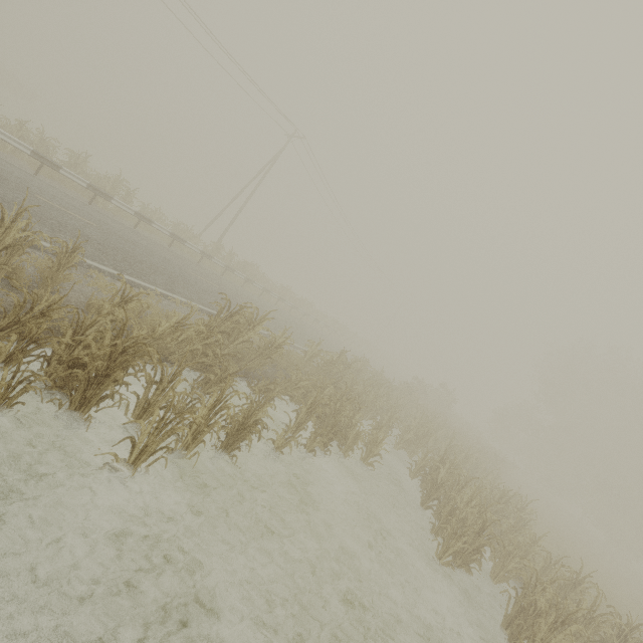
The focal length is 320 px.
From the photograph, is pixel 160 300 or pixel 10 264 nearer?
pixel 10 264

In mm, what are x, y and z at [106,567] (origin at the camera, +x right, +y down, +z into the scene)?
(-2443, 2798, 3662)

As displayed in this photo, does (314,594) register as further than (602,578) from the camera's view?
No

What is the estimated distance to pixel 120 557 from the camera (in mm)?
3838

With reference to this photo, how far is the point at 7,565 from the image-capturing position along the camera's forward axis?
3135 millimetres

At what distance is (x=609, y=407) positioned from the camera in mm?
31688

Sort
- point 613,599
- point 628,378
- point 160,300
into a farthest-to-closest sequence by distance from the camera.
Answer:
1. point 628,378
2. point 613,599
3. point 160,300

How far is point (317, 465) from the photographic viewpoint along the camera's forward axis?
29.2ft

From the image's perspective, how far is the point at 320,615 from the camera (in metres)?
4.96

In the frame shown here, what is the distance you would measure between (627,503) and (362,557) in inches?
1295

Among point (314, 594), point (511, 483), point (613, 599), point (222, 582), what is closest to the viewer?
point (222, 582)

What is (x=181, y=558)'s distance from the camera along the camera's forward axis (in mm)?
4309

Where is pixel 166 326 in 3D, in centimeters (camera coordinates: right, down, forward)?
(-298, 9, 617)

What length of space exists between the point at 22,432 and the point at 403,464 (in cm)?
1215

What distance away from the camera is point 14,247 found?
541 centimetres

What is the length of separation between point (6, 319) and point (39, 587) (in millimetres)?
3316

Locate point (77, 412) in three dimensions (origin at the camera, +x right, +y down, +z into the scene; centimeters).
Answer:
(-342, 128, 452)

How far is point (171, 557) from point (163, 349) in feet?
12.8

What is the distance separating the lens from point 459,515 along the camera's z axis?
8867 mm

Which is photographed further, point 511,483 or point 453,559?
point 511,483

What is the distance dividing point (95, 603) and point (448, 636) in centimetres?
636

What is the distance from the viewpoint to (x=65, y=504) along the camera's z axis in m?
3.94
